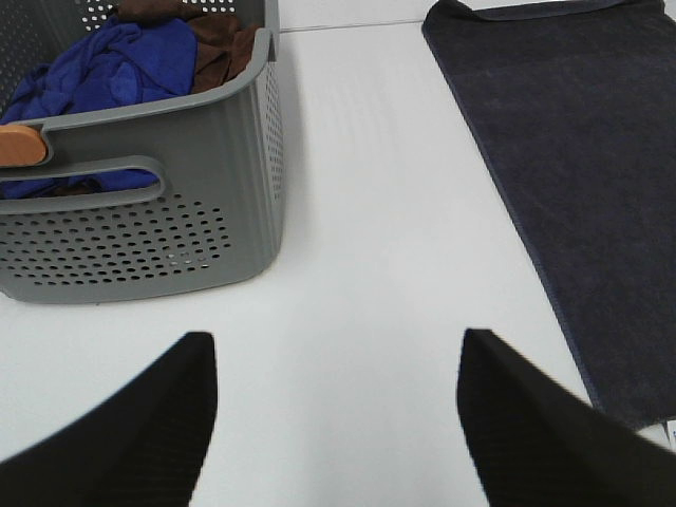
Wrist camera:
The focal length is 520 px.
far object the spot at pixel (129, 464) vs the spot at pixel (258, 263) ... spot at pixel (258, 263)
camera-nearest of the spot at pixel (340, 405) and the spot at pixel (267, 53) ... spot at pixel (267, 53)
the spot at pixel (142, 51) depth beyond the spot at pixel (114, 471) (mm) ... 461
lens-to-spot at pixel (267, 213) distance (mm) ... 397
